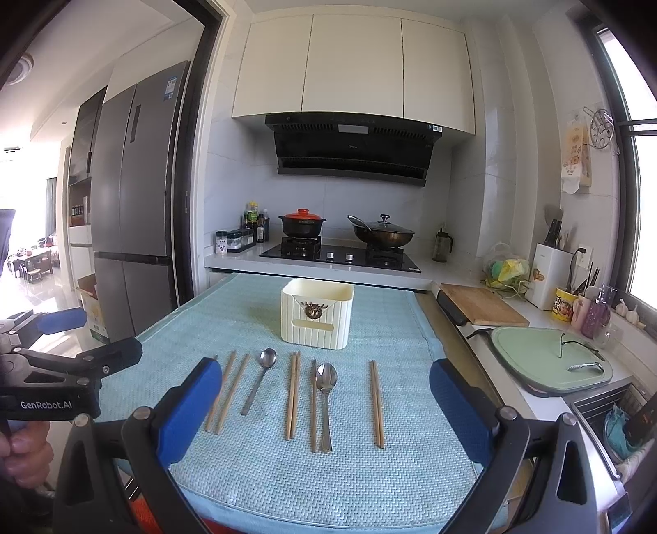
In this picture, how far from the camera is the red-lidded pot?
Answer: About 123.1 cm
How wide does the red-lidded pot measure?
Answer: About 20.4 cm
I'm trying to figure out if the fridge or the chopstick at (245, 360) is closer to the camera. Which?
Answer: The chopstick
